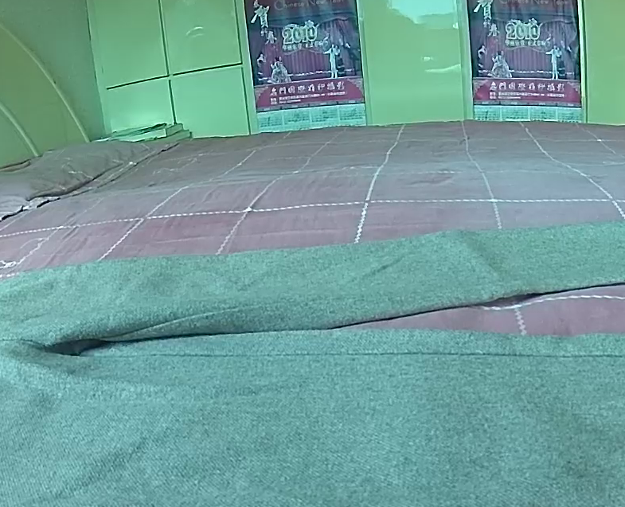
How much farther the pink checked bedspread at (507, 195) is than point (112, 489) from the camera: 1.5 feet.
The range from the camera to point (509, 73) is 6.3 feet.
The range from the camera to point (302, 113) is 6.8 feet.
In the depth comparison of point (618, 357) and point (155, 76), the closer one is point (618, 357).
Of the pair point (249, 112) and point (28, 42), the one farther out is point (249, 112).
